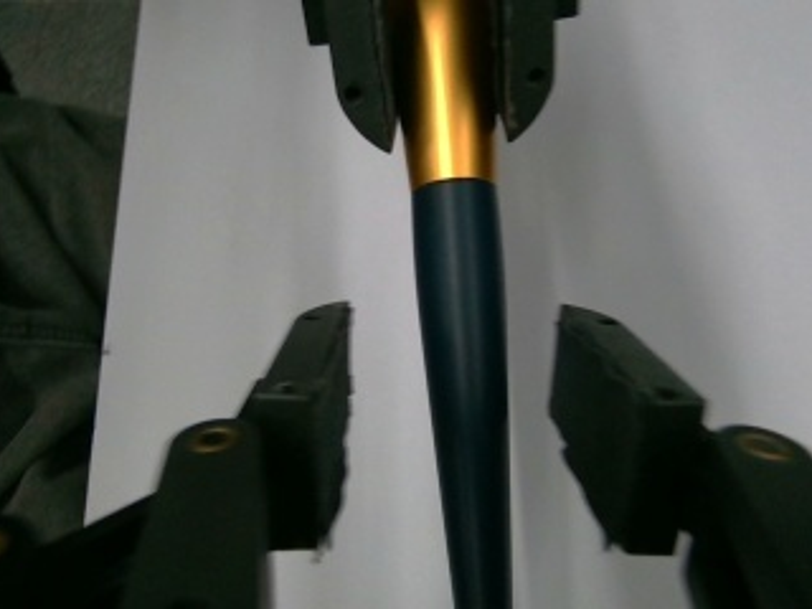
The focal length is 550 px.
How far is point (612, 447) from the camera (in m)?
0.076
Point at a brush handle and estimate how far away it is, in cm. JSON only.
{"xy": [455, 209], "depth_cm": 10.1}
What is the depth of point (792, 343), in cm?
19.6
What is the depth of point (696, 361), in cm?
19.4
